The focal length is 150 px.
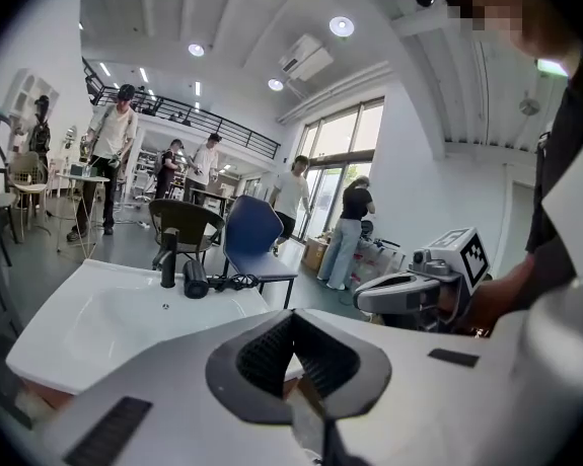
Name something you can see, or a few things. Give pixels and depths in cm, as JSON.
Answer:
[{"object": "hair dryer", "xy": [194, 278], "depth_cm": 37.5}]

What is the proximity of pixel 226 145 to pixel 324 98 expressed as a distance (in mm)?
3661

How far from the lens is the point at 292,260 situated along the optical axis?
263.3 centimetres

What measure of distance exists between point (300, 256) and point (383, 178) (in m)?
2.141

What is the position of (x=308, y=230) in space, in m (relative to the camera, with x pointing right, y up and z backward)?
(0.484, 0.070, -4.273)

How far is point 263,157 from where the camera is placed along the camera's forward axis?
5.529 meters

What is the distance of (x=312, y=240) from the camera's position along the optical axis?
8.743 feet

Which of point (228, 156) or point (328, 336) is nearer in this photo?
point (328, 336)

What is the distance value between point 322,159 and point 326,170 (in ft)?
1.251

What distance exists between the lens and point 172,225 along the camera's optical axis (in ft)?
2.533

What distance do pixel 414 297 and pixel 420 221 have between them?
2457 mm

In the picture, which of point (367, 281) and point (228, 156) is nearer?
point (367, 281)

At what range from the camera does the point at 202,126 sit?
13.828ft

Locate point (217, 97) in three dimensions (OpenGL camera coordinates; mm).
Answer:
(-2635, 4860, -4044)

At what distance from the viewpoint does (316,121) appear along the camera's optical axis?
15.458ft

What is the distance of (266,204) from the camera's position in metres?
1.162

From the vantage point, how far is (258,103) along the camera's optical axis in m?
4.705

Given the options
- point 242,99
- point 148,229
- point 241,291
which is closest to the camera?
point 241,291
